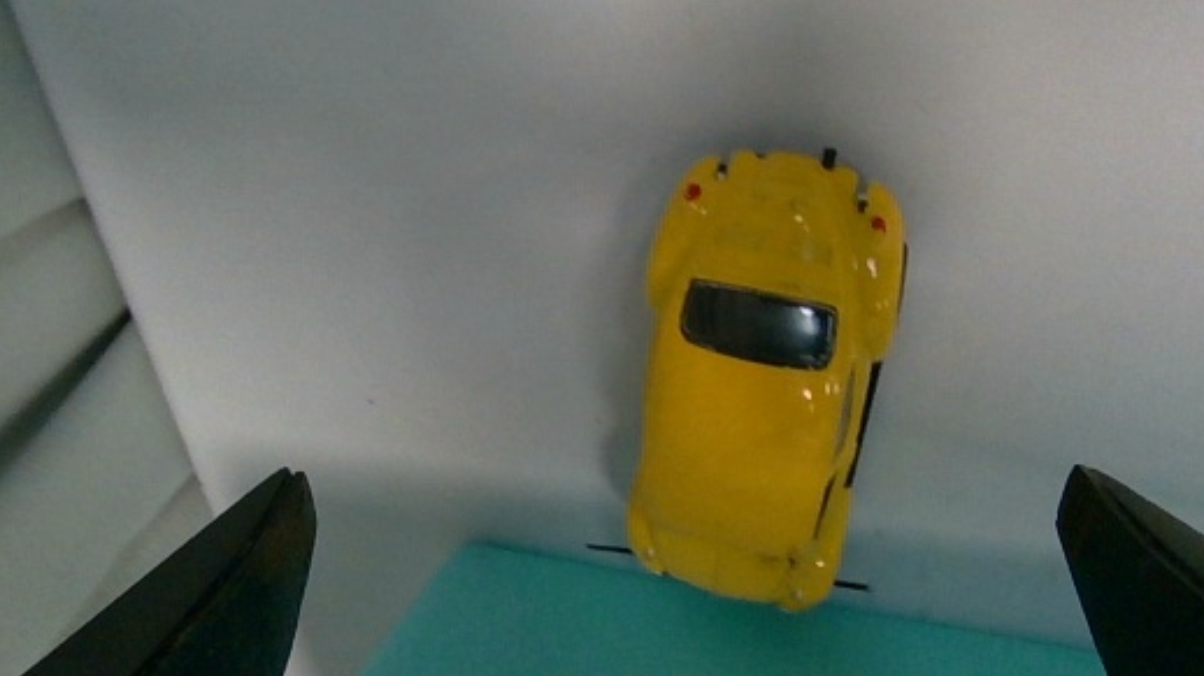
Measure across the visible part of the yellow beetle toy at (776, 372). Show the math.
Real size ≈ 4.1 cm
Edges: (649, 345), (871, 393)
Size in the image = sqrt((871 - 649)^2 + (393 - 345)^2) = 227 px
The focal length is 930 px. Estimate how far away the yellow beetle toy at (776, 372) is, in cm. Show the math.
Distance = focal length * real size / size in the image = 930 * 4.1 / 227 = 16.8 cm
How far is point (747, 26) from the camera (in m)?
0.170
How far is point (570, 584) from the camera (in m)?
0.227
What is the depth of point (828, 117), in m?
0.172
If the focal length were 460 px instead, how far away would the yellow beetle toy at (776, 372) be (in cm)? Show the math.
Distance = focal length * real size / size in the image = 460 * 4.1 / 227 = 8.3 cm
